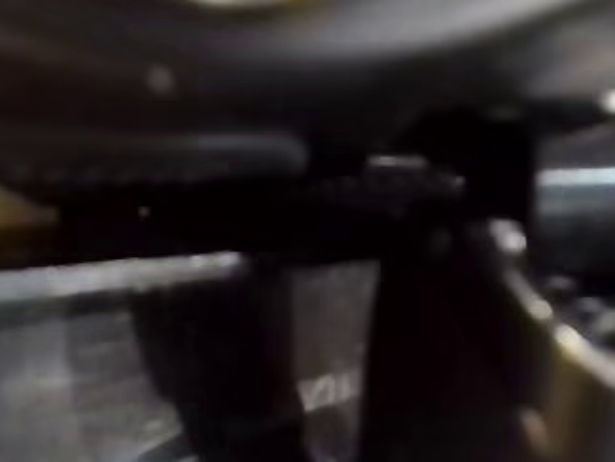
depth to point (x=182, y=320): 3.0 inches.
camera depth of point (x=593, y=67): 2.2 inches.
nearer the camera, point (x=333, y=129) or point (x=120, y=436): Point (x=333, y=129).
